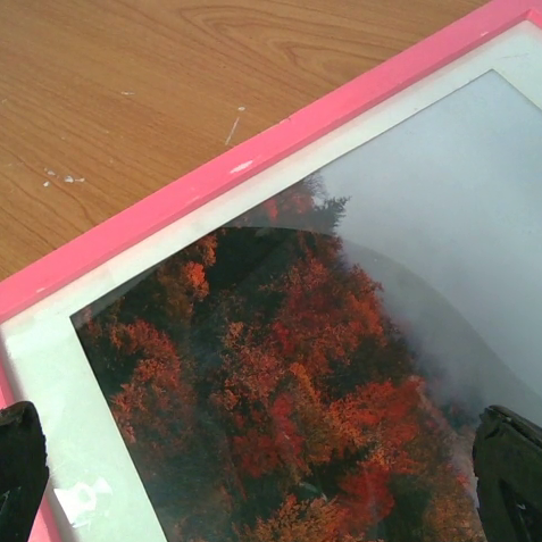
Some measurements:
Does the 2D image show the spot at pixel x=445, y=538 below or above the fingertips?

Below.

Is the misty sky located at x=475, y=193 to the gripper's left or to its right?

Right.

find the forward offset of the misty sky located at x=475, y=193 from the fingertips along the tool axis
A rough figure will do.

7 in.

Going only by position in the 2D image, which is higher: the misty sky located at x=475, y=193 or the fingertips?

The misty sky located at x=475, y=193.

